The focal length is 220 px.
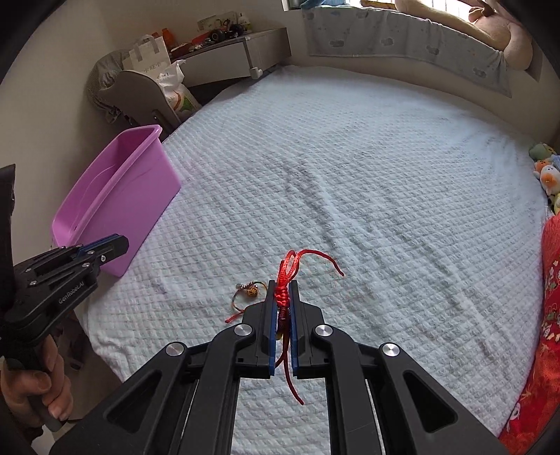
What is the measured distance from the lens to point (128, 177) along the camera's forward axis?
351 mm

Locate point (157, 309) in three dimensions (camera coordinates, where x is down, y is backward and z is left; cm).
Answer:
(14.0, -36.0, 24.5)

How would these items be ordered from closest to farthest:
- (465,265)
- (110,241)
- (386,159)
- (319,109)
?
(110,241)
(465,265)
(386,159)
(319,109)

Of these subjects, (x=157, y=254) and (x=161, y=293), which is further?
(x=157, y=254)

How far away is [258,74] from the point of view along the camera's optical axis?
29.34 inches

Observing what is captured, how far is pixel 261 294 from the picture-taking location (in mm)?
352

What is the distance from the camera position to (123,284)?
0.404 metres

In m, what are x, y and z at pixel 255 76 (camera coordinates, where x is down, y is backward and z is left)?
(-0.718, -0.754, 0.113)

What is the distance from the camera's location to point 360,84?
0.718m

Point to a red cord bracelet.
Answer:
(285, 276)

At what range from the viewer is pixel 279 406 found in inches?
9.91

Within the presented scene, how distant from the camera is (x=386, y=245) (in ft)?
1.173

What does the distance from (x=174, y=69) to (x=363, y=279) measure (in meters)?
1.055

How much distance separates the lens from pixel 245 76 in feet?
2.503

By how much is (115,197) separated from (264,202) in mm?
323

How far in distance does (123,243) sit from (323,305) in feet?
0.950

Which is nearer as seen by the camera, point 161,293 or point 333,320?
point 333,320

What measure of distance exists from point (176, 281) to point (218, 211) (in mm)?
180
